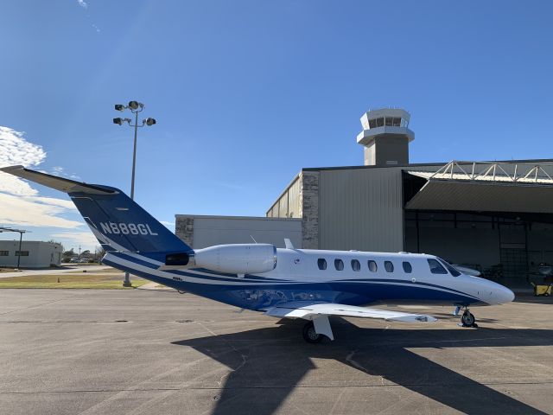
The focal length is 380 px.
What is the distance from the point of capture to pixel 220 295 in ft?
34.4

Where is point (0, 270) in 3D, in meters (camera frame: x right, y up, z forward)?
(-38.37, -8.71, 52.22)

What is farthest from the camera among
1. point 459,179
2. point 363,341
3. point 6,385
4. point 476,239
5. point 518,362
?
point 476,239

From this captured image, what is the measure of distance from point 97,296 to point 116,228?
12.1 meters

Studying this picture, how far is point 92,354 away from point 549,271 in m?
42.9

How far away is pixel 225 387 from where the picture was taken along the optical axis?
250 inches

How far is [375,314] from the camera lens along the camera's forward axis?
26.4 ft

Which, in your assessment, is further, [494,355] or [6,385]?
[494,355]

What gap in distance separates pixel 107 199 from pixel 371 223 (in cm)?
2210

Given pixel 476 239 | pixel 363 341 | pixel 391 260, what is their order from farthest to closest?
pixel 476 239
pixel 391 260
pixel 363 341

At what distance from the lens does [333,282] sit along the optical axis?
11.1 meters

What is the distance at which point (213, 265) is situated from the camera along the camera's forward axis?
10062mm

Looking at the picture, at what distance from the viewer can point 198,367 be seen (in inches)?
293

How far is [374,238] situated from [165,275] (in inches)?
835

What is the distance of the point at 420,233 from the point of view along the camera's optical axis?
40.9 m

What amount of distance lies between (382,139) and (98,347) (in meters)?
37.8

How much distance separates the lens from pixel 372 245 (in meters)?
28.6

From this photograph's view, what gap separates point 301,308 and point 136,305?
995cm

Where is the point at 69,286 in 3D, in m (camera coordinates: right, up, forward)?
(-14.26, -5.45, 25.89)

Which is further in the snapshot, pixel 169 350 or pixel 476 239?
pixel 476 239

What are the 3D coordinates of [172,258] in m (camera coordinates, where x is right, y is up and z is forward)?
(-2.79, -1.35, 10.06)

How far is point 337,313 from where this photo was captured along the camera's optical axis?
8484 mm

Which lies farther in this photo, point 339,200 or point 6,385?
point 339,200
